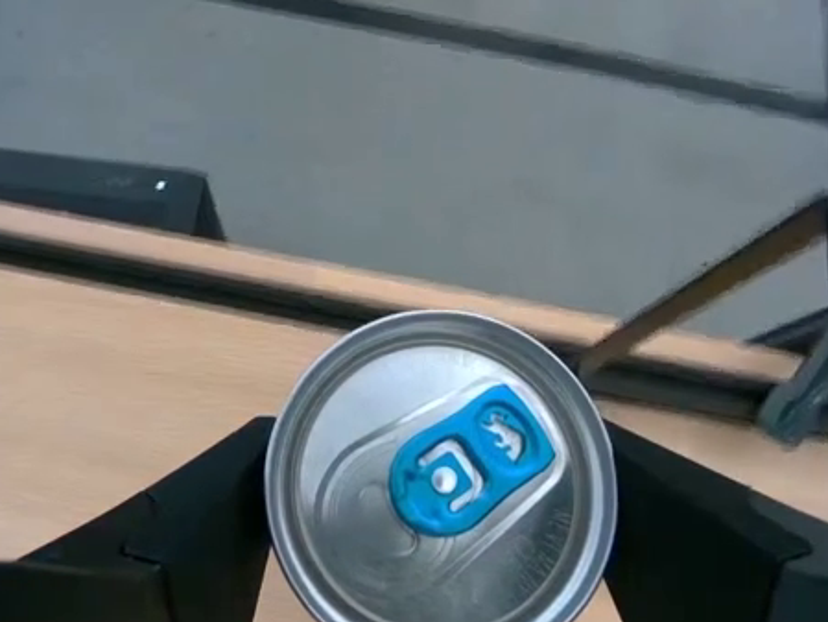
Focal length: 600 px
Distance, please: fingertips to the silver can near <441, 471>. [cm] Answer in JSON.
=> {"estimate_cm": 1.9}
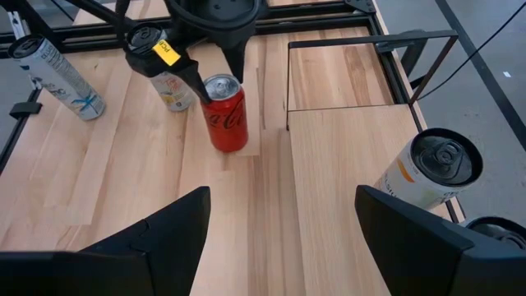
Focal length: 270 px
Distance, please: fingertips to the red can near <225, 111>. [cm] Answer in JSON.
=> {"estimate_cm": 28.4}
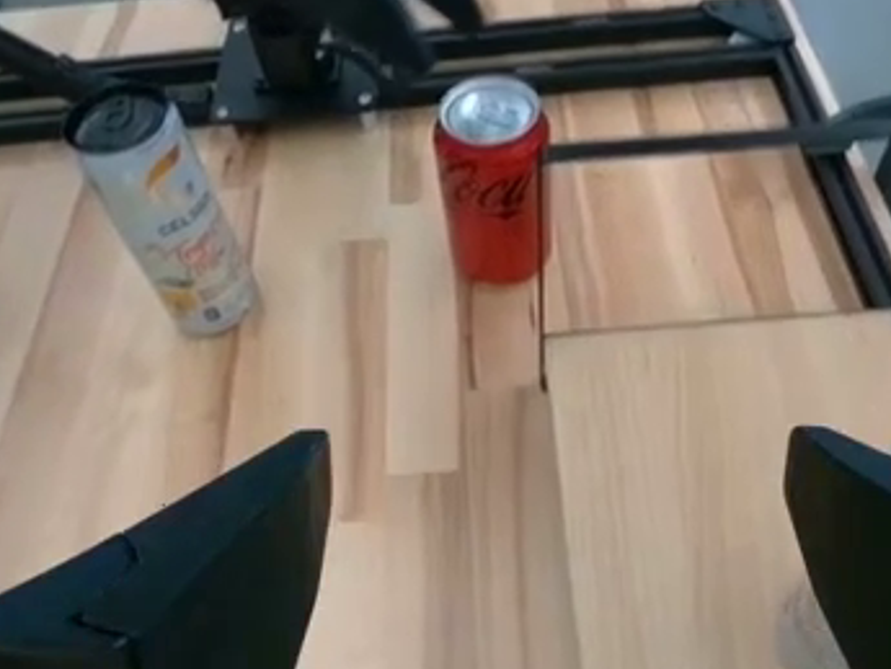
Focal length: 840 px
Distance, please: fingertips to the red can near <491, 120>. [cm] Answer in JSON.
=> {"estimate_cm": 36.8}
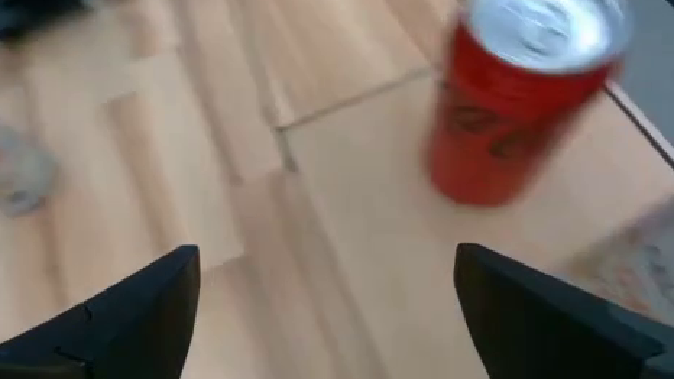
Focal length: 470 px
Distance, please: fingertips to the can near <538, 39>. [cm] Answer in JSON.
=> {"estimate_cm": 12.5}
